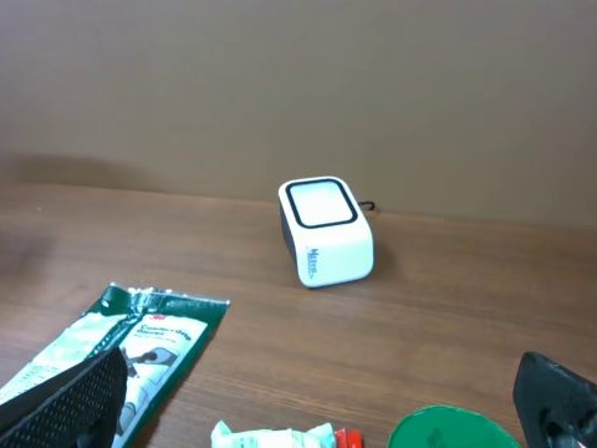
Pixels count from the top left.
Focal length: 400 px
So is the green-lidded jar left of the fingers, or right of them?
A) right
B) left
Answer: A
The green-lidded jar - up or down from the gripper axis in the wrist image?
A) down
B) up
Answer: A
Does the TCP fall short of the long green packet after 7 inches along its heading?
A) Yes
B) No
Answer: A
